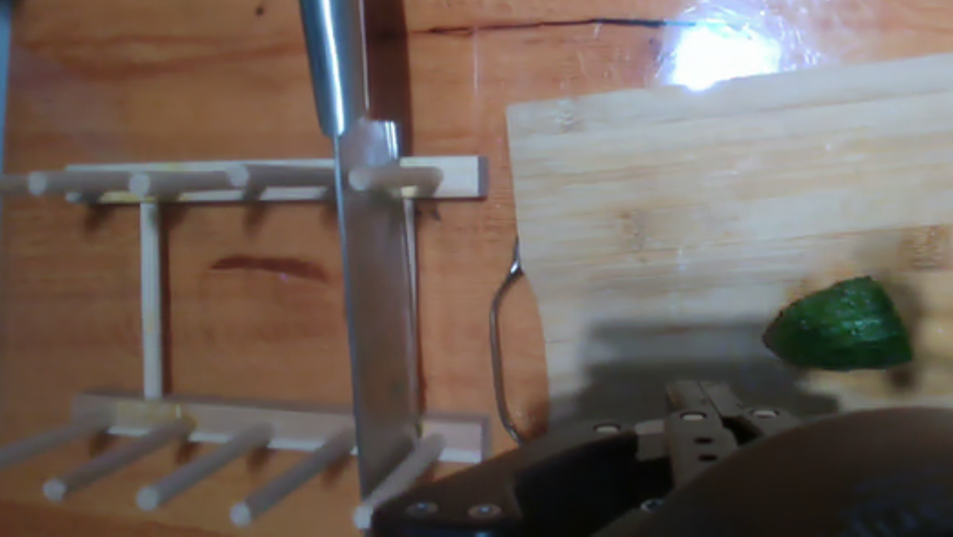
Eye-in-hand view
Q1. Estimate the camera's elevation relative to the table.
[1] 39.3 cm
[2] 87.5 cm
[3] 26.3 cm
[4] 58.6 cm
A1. [1] 39.3 cm

